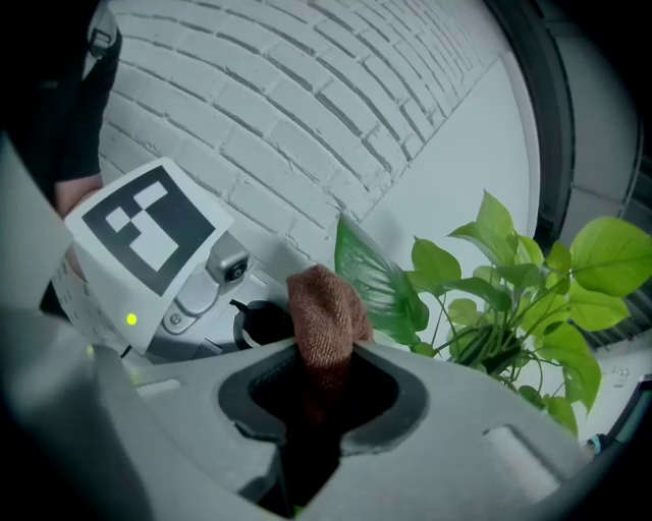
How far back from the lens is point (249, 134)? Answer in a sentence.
In this image, the depth of point (249, 134) is roughly 19.9 cm.
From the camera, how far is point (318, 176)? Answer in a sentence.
Point (318, 176) is at a depth of 26.4 cm.
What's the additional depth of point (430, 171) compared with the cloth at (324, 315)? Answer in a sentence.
The offset in depth of point (430, 171) relative to the cloth at (324, 315) is 23.1 cm.
